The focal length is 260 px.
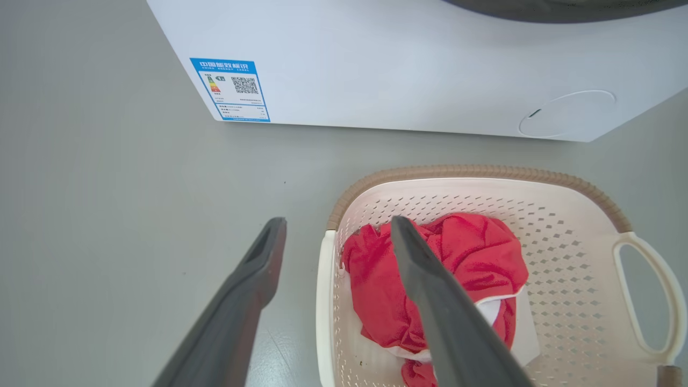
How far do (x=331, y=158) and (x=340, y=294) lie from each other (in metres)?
0.20

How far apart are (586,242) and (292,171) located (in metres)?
0.37

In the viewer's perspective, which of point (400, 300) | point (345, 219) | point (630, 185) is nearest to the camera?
point (345, 219)

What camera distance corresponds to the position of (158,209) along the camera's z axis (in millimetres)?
370

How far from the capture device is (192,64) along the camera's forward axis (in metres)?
0.28

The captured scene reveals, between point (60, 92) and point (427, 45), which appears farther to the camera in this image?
point (60, 92)

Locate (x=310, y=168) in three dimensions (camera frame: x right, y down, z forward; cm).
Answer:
(-4.8, -2.5, 40.1)

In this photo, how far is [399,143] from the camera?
42.3 cm

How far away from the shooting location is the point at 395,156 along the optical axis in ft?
1.35

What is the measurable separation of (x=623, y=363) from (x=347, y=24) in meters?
0.41

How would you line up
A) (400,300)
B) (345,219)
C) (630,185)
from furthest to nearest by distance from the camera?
(630,185)
(400,300)
(345,219)

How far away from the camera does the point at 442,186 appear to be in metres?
0.27

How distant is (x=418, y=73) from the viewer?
0.30m

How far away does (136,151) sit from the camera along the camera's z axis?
1.303 feet

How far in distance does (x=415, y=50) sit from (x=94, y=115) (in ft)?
1.65

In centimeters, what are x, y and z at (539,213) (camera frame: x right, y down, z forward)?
(22.4, 3.3, 29.0)

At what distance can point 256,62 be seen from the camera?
0.28m

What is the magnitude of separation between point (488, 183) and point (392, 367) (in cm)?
23.6

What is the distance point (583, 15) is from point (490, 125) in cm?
20.6

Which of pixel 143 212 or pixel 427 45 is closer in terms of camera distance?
pixel 427 45

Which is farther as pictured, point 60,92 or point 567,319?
point 60,92

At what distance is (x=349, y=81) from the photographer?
1.023 feet

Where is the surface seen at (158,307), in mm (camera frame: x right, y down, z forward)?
(-234, 158, 327)
